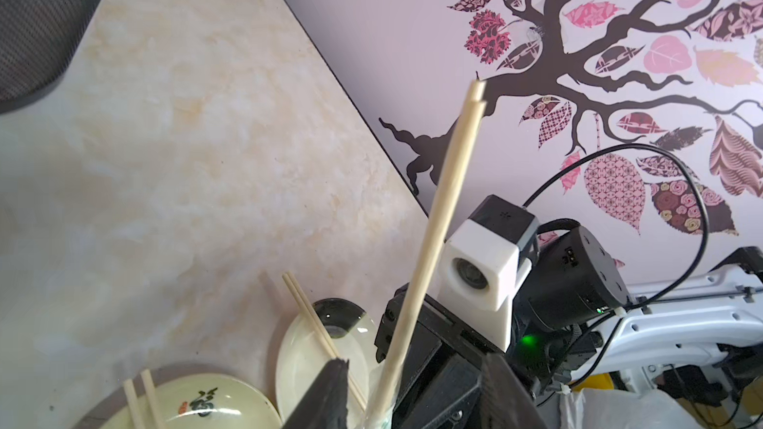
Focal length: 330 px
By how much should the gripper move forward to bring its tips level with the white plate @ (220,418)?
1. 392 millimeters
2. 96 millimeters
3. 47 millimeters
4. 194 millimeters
2.
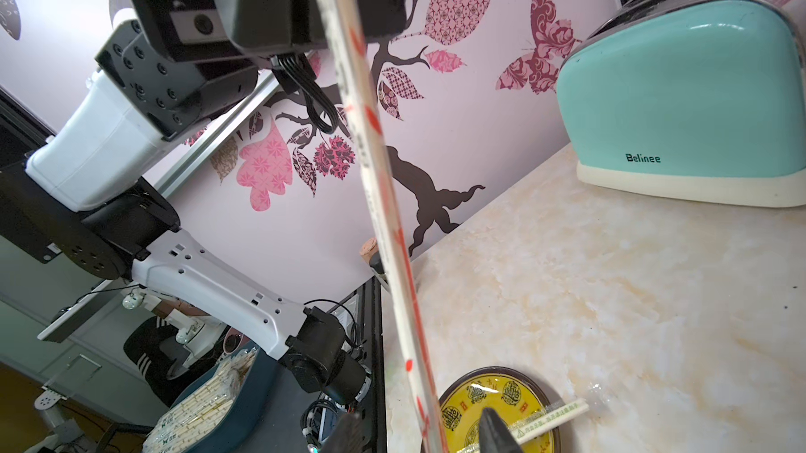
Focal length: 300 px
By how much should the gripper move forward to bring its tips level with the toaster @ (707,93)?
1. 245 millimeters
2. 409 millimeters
1.
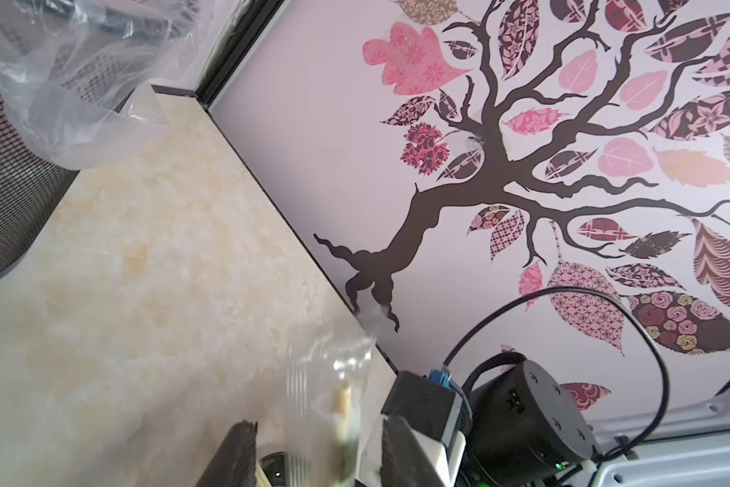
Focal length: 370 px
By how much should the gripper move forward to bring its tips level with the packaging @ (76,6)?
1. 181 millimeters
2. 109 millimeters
2.
